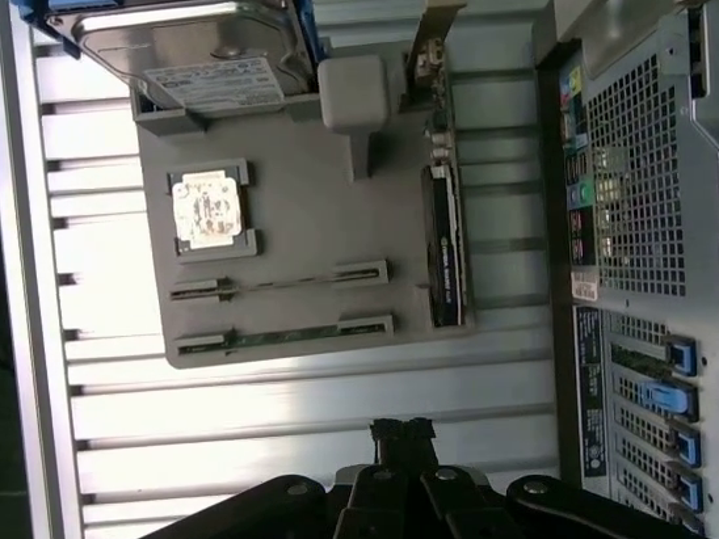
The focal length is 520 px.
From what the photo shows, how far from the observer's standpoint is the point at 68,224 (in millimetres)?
371

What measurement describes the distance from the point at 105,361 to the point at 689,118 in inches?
14.91

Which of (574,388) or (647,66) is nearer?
(647,66)

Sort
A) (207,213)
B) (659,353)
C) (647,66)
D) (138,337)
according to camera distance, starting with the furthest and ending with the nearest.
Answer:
(138,337) → (207,213) → (659,353) → (647,66)

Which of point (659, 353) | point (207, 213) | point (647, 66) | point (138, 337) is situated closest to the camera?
point (647, 66)

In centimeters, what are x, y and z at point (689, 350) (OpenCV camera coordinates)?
(14.2, 3.5, 21.5)

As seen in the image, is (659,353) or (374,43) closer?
(659,353)

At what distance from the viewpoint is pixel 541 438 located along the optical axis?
362 millimetres

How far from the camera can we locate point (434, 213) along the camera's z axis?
0.281 meters

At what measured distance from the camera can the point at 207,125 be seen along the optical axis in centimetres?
35.5

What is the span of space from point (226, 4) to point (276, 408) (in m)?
0.258

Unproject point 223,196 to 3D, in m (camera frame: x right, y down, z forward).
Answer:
(-0.089, -0.048, 0.344)

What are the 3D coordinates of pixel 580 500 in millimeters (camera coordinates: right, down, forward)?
(42, 44, 95)

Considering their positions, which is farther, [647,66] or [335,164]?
[335,164]

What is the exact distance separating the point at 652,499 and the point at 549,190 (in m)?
0.199

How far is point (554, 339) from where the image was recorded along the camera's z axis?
346 millimetres

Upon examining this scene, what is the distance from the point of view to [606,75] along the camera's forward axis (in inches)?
10.95

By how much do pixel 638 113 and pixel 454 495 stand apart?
0.225 meters

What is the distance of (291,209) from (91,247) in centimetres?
14.7

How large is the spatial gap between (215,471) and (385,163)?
24.9 cm

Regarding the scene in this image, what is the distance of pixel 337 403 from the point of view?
36.5 cm

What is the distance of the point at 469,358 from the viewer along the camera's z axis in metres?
0.362

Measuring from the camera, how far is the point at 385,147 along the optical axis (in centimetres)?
35.3
